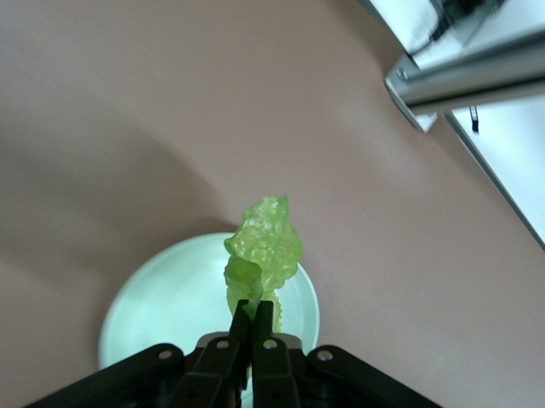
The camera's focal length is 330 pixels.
Please identify which of the leaf at column 262, row 255 and the plate at column 162, row 306 is nearest the camera. leaf
Estimate the true distance between the leaf at column 262, row 255 and the plate at column 162, row 306. Report lengths in inches. Just the number. 6.5
Range to point column 174, row 234? Report lengths in inches. Just the number. 11.8
How big is the depth gap between point column 83, row 28 and point column 268, row 320? Report lengths in inches. Just the number. 4.4
Let me know the depth of point column 123, row 174. Report lengths in inches. Just the number. 10.9
Depth estimate for point column 86, row 331, please. Report lengths in inches. Just the number. 11.1
From the camera, how far is point column 285, row 91? Report lengths in inches. Just the number. 12.6
So is point column 291, row 195 further from the camera than 7 inches, would you say? Yep.
